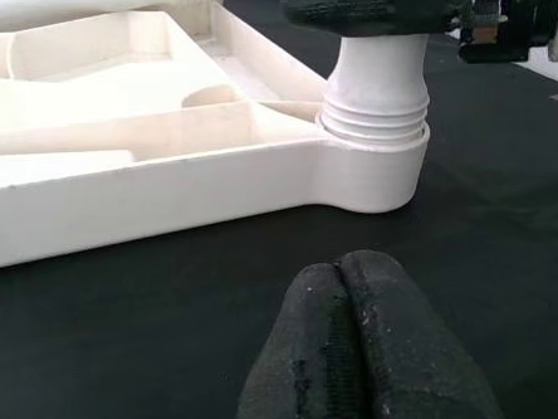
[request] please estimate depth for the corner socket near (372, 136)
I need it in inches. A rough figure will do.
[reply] 9 inches
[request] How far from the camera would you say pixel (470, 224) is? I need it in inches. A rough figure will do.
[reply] 10 inches
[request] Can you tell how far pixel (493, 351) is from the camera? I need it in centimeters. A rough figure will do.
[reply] 19 centimeters
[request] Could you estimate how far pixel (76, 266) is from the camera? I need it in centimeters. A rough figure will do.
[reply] 22 centimeters
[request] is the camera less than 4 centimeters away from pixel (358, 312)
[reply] no
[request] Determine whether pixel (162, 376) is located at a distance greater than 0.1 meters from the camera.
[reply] yes
